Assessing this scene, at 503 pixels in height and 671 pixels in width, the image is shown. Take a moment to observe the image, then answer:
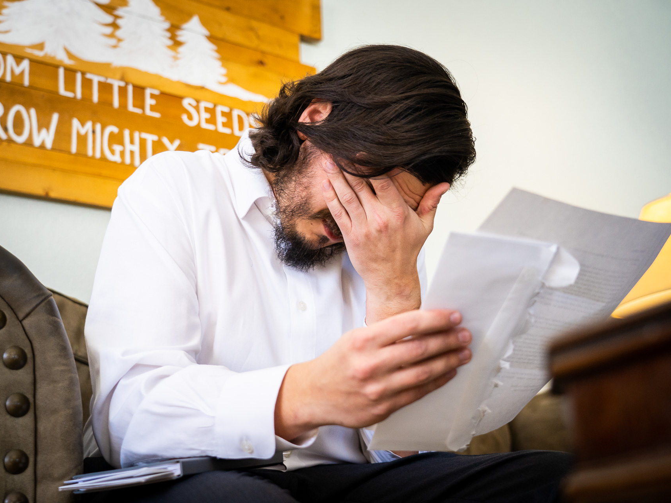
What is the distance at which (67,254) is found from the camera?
50.1 inches

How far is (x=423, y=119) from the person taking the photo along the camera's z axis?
0.95 m

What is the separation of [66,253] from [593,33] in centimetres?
234

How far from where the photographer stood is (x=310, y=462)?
2.79ft

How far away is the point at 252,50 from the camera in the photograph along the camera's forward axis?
5.27 ft

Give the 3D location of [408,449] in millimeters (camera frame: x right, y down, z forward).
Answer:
(81, 220, 603)

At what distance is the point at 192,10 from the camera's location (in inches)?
60.2

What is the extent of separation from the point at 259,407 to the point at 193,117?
3.47ft

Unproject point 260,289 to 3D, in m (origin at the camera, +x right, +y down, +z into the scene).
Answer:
(-0.13, 0.07, 0.94)

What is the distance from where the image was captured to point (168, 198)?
0.86 metres

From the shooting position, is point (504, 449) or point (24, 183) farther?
point (504, 449)

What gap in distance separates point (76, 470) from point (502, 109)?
192 centimetres

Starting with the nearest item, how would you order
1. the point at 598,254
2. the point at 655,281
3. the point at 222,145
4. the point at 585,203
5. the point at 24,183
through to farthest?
the point at 598,254, the point at 24,183, the point at 222,145, the point at 655,281, the point at 585,203

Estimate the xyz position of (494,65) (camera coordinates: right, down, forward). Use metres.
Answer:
(0.62, -0.72, 2.11)

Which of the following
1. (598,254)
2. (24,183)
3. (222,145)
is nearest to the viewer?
(598,254)

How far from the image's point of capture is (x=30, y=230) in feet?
4.06

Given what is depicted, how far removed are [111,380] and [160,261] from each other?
0.17 m

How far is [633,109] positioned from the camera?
8.10 ft

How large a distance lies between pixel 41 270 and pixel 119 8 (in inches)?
27.6

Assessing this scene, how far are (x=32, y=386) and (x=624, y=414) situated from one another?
616 millimetres

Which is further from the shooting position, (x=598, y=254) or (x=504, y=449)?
(x=504, y=449)

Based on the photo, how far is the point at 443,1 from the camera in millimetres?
2041

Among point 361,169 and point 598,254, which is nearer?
point 598,254
